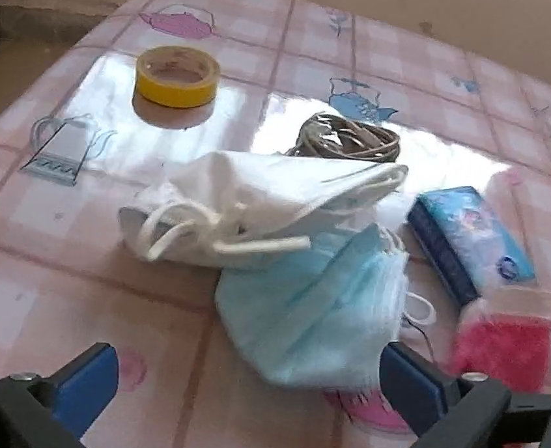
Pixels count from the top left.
The camera sees pixel (88, 383) at a depth of 110 millimetres.
From the lens, pixel (87, 221) is about 243 millimetres away.
From the viewpoint of this photo, pixel (327, 272) is 204 millimetres away.
Straight-line distance, pixel (206, 253) to pixel (172, 398): 64 millimetres.
